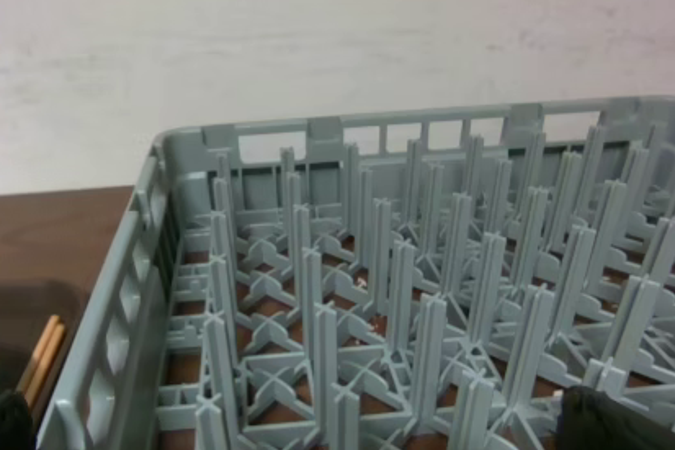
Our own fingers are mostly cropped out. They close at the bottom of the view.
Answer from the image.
Figure out the distance from the fingertips to the grey rack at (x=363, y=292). Around 30.5 cm to the grey rack.
Figure out the distance from the fingertips to the brown tray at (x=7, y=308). Around 38.6 cm to the brown tray.
